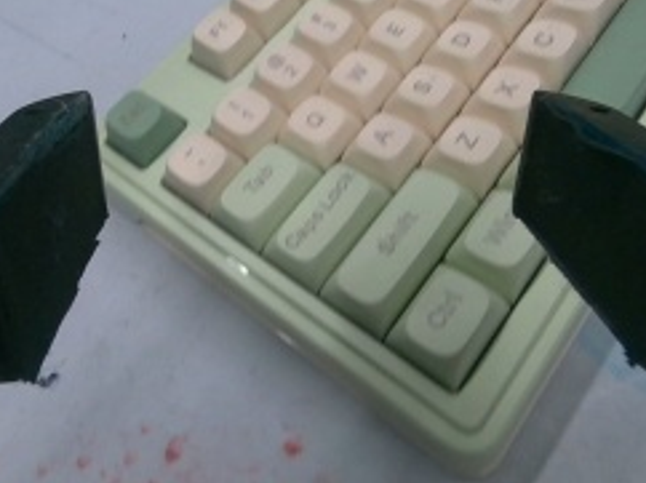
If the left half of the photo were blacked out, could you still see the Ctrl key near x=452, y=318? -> yes
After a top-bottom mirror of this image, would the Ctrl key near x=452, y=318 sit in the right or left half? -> right
